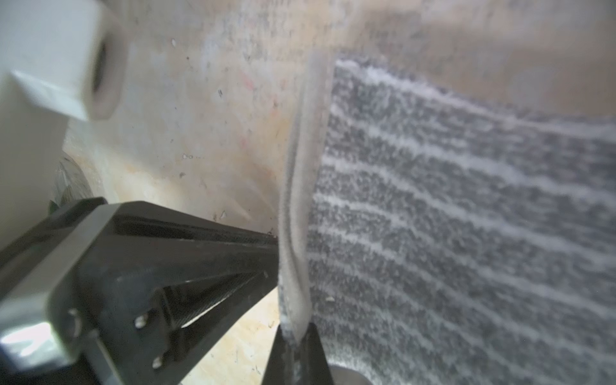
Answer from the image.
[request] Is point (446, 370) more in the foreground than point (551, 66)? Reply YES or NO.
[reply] NO
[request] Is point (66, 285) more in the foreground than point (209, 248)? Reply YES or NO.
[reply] YES
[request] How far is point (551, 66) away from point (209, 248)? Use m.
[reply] about 0.135 m
